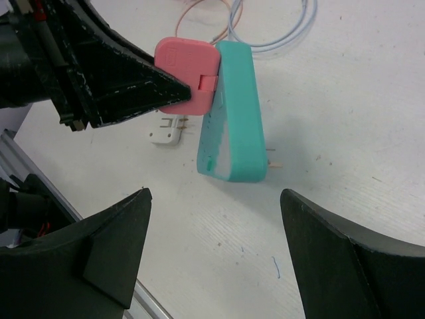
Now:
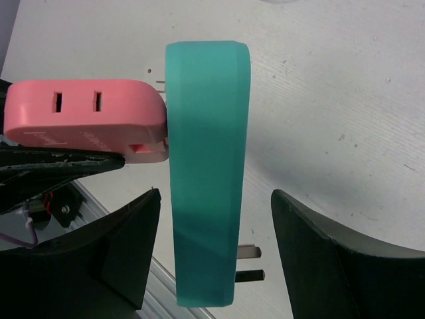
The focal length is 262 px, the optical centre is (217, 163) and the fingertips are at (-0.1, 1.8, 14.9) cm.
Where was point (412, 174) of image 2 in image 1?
[380, 185]
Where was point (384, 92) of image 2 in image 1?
[349, 119]
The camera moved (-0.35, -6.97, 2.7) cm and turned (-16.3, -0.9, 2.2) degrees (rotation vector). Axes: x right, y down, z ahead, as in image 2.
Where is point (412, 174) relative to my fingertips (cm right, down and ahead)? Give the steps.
Match in image 1: (380, 185)
Lens distortion: small
Without the rotation = (380, 185) rotated by (16.3, 0.9, -2.2) degrees = (388, 103)
Parallax in y = 103 − 174 = -71 px
Pixels from centre = 103 − 163 = -60 px
Depth = (focal length × move down − pixels from centre × move ahead) ÷ parallax = (262 × (-6.97) − (-60) × 2.7) ÷ (-71) = (-1826.14 − (-162)) ÷ (-71) = -1664.14 ÷ (-71) = 23.4 cm
Right of the camera ≈ 17.6 cm
Down from the camera ≈ 1.0 cm
Offset = (right, down, depth) − fingertips = (17.6, 1.0, 23.4) − (-0.1, 1.8, 14.9) = (17.7, -0.8, 8.5) cm
Would closing now pinch that exact spot? no
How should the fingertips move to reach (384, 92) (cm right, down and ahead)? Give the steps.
Match in image 1: (349, 119)
Lens distortion: small
Without the rotation = (349, 119) rotated by (16.3, 0.9, -2.2) degrees = (364, 29)
Parallax in y = 29 − 92 = -63 px
Pixels from centre = 29 − 163 = -134 px
Depth = (focal length × move down − pixels from centre × move ahead) ÷ parallax = (262 × (-6.97) − (-134) × 2.7) ÷ (-63) = (-1826.14 − (-361.8)) ÷ (-63) = -1464.34 ÷ (-63) = 23.2 cm
Right of the camera ≈ 14.9 cm
Down from the camera ≈ -6.5 cm
Offset = (right, down, depth) − fingertips = (14.9, -6.5, 23.2) − (-0.1, 1.8, 14.9) = (15.0, -8.3, 8.3) cm
Would closing now pinch that exact spot? no
